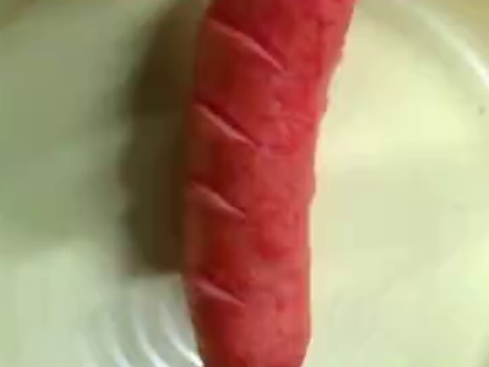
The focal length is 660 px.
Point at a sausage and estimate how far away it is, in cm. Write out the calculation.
Pixel: (274, 24)
Endpoints: (187, 137), (313, 154)
Span in the image = √((313 - 187)² + (154 - 137)²) = 127 px
Physical span ≈ 2.4 cm
Depth = focal length × physical span / span in the image = 660 × 2.4 / 127 = 12.5 cm
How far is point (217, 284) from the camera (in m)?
0.127
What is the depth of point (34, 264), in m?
0.144
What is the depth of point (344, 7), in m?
0.119
